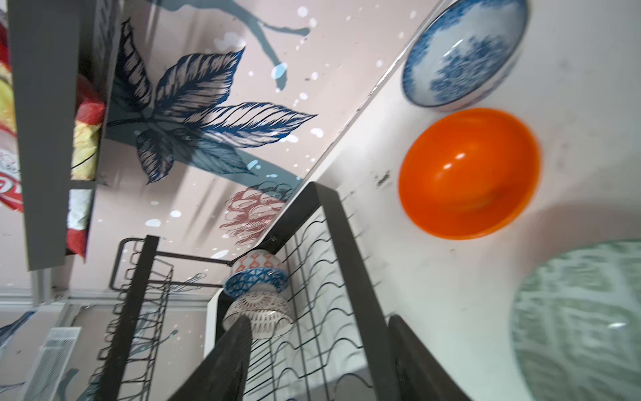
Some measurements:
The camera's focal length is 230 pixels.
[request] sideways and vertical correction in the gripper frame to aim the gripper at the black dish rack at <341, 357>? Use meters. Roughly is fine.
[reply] Right 0.03m, then down 0.21m.
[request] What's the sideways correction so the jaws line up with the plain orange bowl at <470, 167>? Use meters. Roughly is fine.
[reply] Right 0.15m.
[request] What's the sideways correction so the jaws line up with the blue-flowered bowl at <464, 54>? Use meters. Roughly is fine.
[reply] Right 0.17m.
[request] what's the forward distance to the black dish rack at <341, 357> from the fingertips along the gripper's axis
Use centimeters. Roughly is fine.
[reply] 11cm.
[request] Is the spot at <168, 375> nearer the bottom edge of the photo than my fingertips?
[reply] Yes.
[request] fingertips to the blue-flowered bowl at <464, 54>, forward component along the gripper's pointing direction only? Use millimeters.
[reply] 249mm.
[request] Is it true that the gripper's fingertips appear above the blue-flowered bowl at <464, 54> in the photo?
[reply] No.
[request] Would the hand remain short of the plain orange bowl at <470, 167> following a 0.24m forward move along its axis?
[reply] No.
